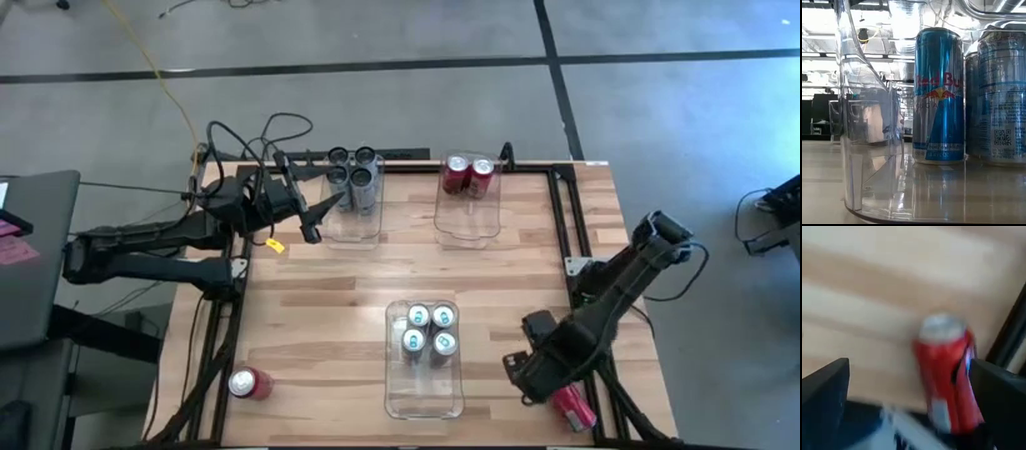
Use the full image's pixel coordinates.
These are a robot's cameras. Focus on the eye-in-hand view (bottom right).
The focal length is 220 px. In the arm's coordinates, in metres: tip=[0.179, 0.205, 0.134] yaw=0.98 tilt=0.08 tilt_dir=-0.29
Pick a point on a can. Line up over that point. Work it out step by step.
Can: pixel (944, 373)
Spot straight below the gripper: (896, 292)
Error right in the picture: about 0.047 m
Error up in the picture: about -0.070 m
Picture right, in the arm's axes = (cos(yaw), sin(yaw)) = (cos(0.98), sin(0.98)) = (0.557, 0.830)
Picture up, in the arm's axes = (-sin(yaw), cos(yaw)) = (-0.830, 0.557)
Move = error right * picture right + error up * picture up = 0.047 * (0.557, 0.830) + (-0.070) * (-0.830, 0.557) = (0.084, 0.000) m
Goal = tip + move = (0.179, 0.205) + (0.084, 0.000) = (0.263, 0.205) m
Length of the move = sqrt(0.084^2 + 0.000^2) = 0.084 m
Already lined up (within 0.02 m)? 0.084 >= 0.02, so no
